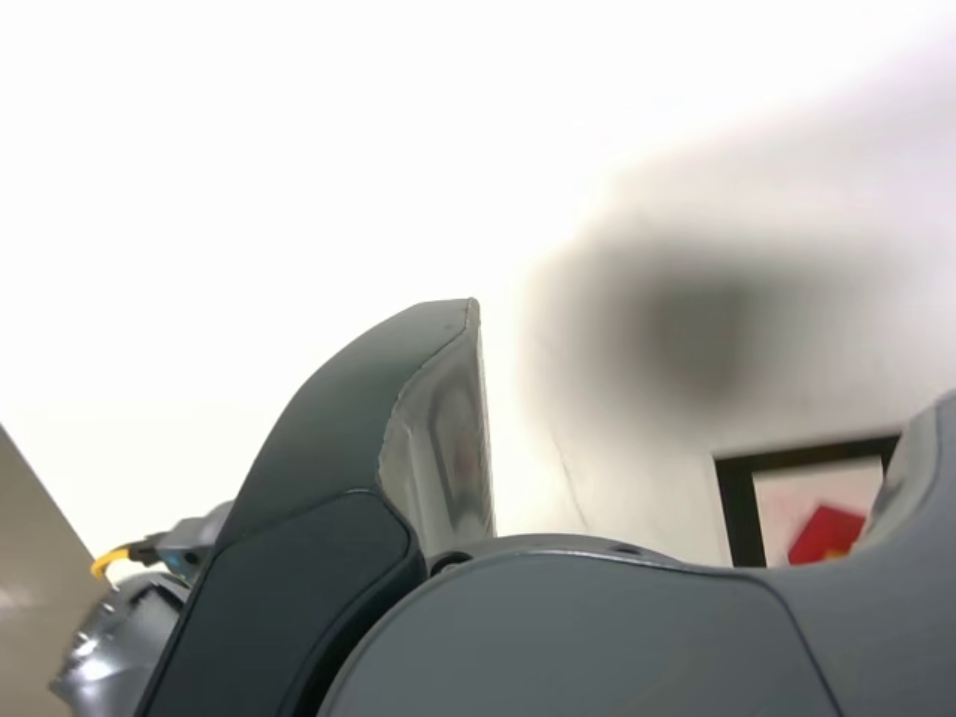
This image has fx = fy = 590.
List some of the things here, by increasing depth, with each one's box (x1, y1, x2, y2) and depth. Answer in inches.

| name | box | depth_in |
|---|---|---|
| black square frame | [714, 433, 899, 568] | 12.4 |
| red object | [789, 505, 866, 565] | 12.5 |

